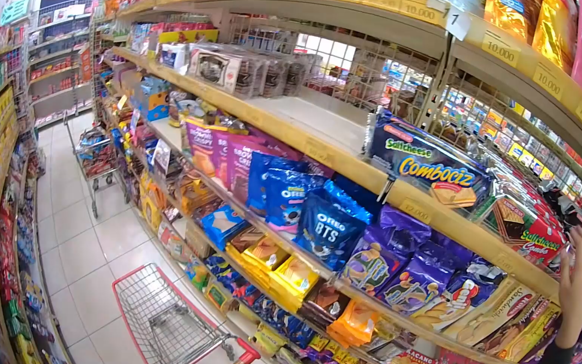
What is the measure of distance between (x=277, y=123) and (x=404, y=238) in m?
0.28

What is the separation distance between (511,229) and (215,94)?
1.945 feet

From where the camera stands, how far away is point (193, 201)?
2.513 ft

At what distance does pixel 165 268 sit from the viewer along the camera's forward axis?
1.17 meters

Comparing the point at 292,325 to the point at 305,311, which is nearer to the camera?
the point at 305,311

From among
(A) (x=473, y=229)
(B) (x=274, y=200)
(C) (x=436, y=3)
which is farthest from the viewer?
(B) (x=274, y=200)

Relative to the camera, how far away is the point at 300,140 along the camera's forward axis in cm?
36.8

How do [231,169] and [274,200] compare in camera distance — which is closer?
[274,200]

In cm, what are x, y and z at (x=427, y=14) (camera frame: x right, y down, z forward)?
(16.3, -20.0, 18.5)

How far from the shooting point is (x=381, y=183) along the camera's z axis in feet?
1.03

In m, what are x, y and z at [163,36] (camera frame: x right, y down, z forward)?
(-0.450, -0.490, 0.590)

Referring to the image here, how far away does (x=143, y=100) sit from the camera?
76.4 cm

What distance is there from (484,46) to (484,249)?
27.4 cm

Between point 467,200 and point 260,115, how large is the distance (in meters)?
0.35

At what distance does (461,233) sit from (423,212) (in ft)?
0.23

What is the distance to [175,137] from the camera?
0.76 meters

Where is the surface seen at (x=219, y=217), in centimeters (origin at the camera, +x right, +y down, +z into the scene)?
(-21.8, 11.0, 68.0)

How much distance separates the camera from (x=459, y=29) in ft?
0.55

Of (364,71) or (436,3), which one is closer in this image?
(436,3)

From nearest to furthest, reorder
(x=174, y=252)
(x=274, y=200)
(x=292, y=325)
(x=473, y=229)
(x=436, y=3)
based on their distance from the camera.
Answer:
(x=436, y=3), (x=473, y=229), (x=274, y=200), (x=292, y=325), (x=174, y=252)

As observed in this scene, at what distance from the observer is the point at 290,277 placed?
51.3cm

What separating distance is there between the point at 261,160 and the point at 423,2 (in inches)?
16.67

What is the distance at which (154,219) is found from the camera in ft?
3.73
